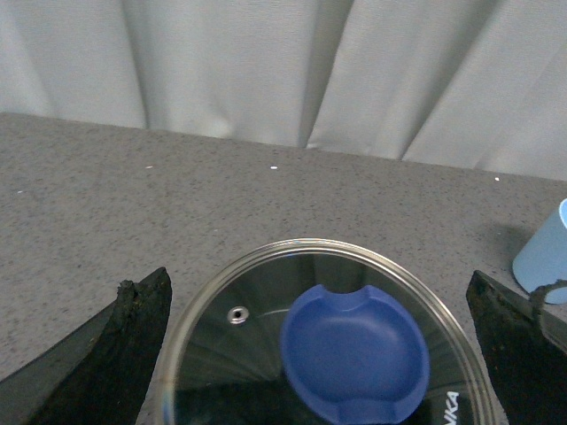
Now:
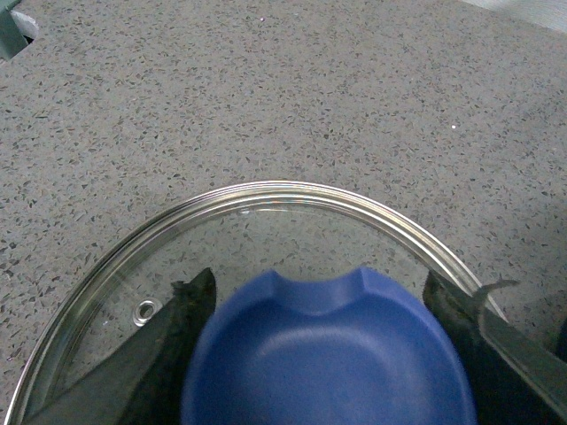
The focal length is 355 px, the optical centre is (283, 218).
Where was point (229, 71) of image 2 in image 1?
[12, 234]
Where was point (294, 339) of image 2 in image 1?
moved
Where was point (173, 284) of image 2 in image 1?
moved
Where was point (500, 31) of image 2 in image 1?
[222, 154]
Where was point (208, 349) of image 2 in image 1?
on the gripper
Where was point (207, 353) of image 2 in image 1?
on the gripper
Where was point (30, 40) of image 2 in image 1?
out of view
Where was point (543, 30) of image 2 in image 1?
[255, 146]
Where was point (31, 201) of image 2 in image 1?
out of view
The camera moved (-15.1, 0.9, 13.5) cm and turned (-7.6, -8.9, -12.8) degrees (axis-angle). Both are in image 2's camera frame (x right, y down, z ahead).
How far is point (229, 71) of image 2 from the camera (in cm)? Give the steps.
In image 1: (12, 234)
Lens distortion: small
Corrected for the turn = (12, 234) rotated by (7.6, 8.9, 12.8) degrees = (95, 138)
Disparity in x = 95 − 229 = -134 px
Pixels from centre = 95 − 283 = -188 px
Depth = (focal length × move right − pixels from centre × move ahead) ÷ disparity = (355 × (-15.1) − (-188) × 13.5) ÷ (-134) = (-5360.5 − (-2538)) ÷ (-134) = -2822.5 ÷ (-134) = 21.1 cm
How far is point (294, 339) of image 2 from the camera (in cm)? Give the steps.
In image 1: it moved, so can't triangulate
Depth ≈ 7.7 cm
